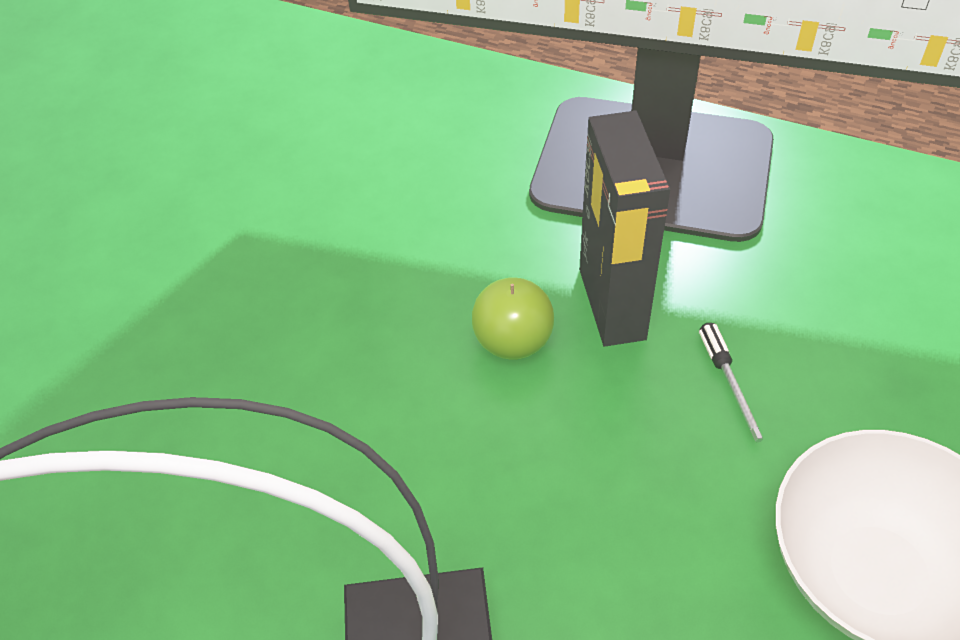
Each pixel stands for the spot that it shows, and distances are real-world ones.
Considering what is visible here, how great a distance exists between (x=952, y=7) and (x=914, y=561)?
418 mm

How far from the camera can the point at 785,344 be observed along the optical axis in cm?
78.7

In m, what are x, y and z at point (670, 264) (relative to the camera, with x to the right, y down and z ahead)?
(0.171, -0.050, 0.849)

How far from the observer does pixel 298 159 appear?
96.0cm

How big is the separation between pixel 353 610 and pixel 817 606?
11.51 inches

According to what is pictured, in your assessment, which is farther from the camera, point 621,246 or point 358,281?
point 358,281

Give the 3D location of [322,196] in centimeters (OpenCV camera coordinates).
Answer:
(-15.4, -12.1, 92.4)

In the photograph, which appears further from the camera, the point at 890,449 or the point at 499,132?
the point at 499,132

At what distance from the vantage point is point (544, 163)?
0.93m

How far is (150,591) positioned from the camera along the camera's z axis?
670 millimetres

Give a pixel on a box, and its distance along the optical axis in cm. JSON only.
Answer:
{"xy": [621, 226], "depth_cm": 68.4}

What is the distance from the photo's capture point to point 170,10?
114.4cm

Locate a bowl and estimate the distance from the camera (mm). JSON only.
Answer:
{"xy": [875, 534], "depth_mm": 672}

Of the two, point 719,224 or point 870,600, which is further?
point 719,224

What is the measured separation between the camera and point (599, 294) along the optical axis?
77.5cm

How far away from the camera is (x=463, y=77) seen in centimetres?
103.6

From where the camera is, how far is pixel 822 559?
660 mm

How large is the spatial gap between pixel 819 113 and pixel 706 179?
46.91 inches

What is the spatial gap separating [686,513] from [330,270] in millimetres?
381
